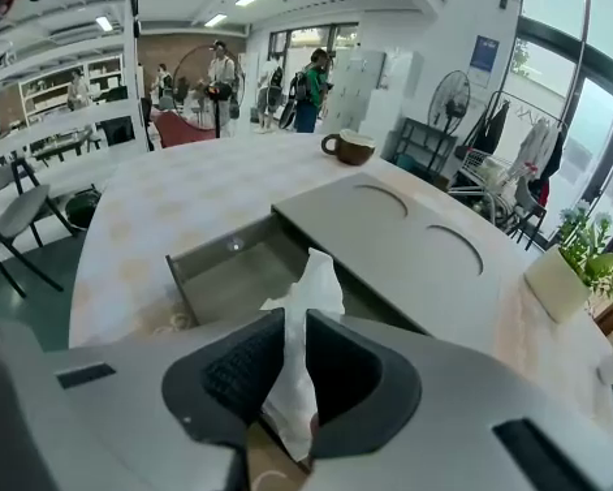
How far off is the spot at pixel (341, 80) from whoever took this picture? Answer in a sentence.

The z-distance from the camera to the spot at pixel (341, 80) is 2.46 m.

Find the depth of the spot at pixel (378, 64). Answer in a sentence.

From the lens, the spot at pixel (378, 64) is about 2.00 m away.

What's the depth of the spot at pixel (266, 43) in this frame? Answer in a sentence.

Relative to the camera, the spot at pixel (266, 43) sits at a depth of 3.74 m.

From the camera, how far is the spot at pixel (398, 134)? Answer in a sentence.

The distance between the camera and the spot at pixel (398, 134) comes out to 2.41 m.

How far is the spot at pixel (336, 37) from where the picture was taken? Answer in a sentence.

The camera sees the spot at pixel (336, 37) at a depth of 2.59 m.

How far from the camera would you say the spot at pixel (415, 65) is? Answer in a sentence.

The distance from the camera to the spot at pixel (415, 65) is 1.81 m.

